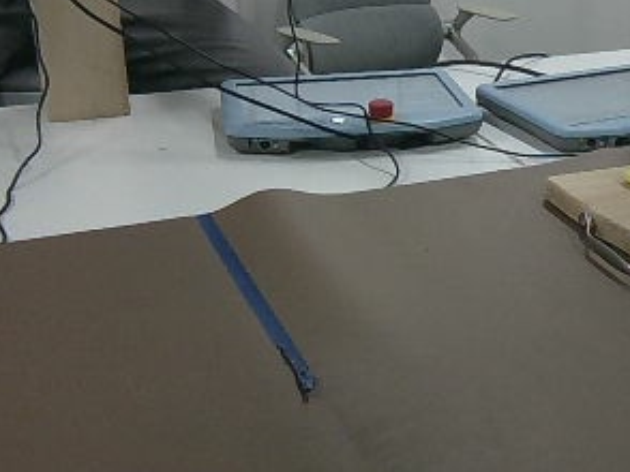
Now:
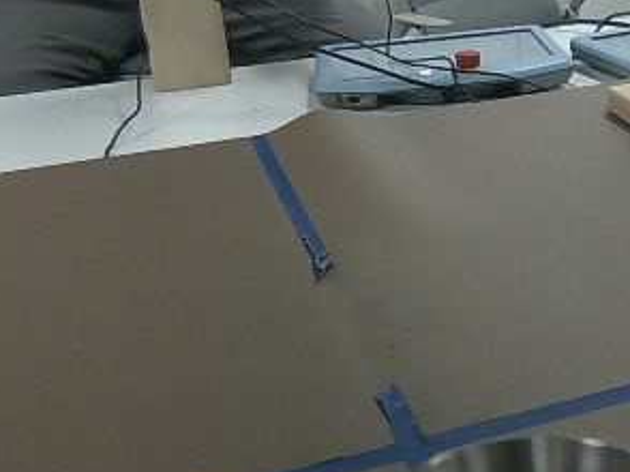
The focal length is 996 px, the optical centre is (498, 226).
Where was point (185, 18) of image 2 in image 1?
[85, 48]
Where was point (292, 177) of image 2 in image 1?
[252, 271]
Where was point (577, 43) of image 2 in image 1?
[483, 91]
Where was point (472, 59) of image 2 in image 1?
[385, 109]
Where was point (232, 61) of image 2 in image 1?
[129, 91]
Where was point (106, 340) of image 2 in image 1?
[105, 470]
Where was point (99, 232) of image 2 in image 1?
[64, 334]
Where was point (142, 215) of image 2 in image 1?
[105, 313]
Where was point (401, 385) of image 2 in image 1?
out of view
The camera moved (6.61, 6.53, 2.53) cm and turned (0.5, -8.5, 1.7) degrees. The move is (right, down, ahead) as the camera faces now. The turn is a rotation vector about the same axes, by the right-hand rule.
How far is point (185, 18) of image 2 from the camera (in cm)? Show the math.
Match in image 1: (85, 48)
Lens distortion: small
Without the rotation = (85, 48) rotated by (-0.5, 8.5, -1.7) degrees = (245, 75)
Disparity in x = 245 − 185 = 60 px
Pixels from centre = 245 − 498 = -253 px
Depth = (focal length × move right − pixels from centre × move ahead) ÷ disparity = (996 × 6.61 − (-253) × 2.53) ÷ 60 = (6583.56 − (-640.09)) ÷ 60 = 7223.65 ÷ 60 = 120.4 cm
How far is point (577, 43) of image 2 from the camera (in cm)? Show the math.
Match in image 1: (483, 91)
Lens distortion: small
Without the rotation = (483, 91) rotated by (-0.5, 8.5, -1.7) degrees = (628, 97)
Disparity in y = 97 − 43 = 54 px
Pixels from centre = 97 − 226 = -129 px
Depth = (focal length × move down − pixels from centre × move ahead) ÷ disparity = (996 × 6.53 − (-129) × 2.53) ÷ 54 = (6503.88 − (-326.37)) ÷ 54 = 6830.25 ÷ 54 = 126.5 cm
